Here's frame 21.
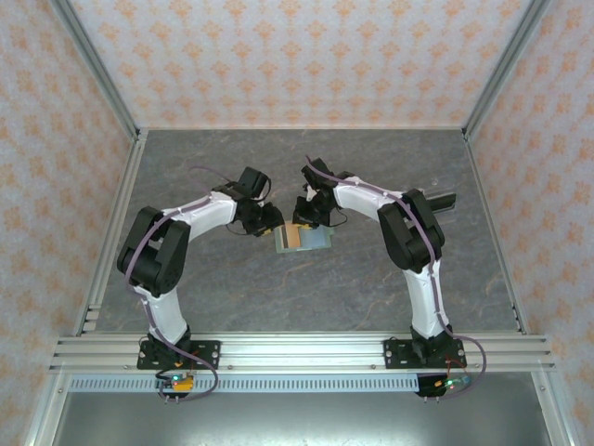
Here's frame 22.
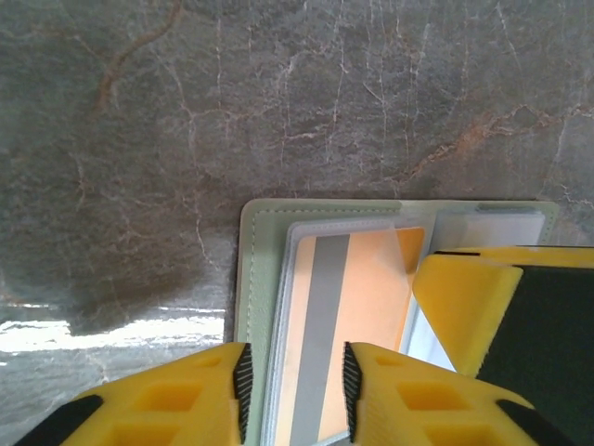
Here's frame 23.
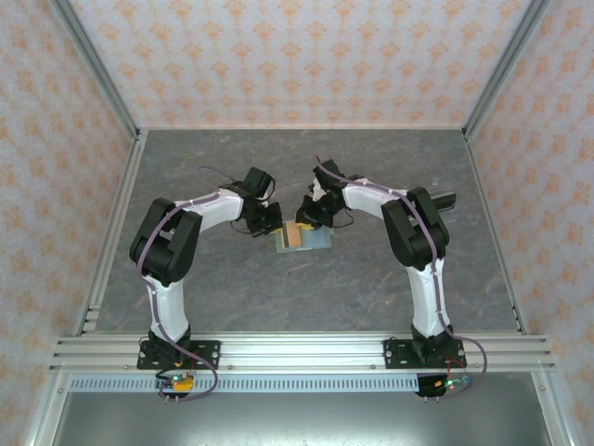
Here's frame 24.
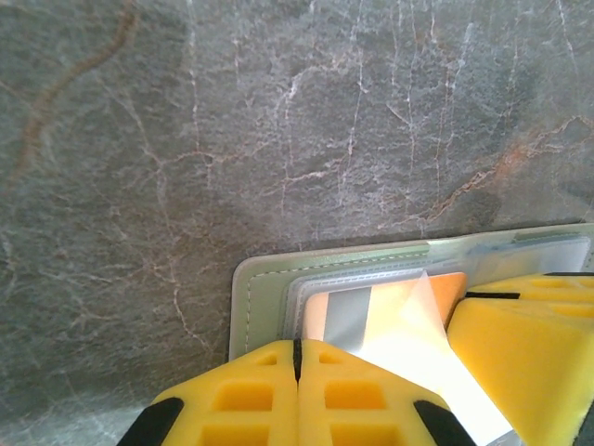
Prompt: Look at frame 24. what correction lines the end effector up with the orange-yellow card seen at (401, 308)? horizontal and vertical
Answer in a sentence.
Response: For a straight-on approach to the orange-yellow card seen at (401, 308), shift the end effector 3.0 cm to the right and 0.4 cm up.

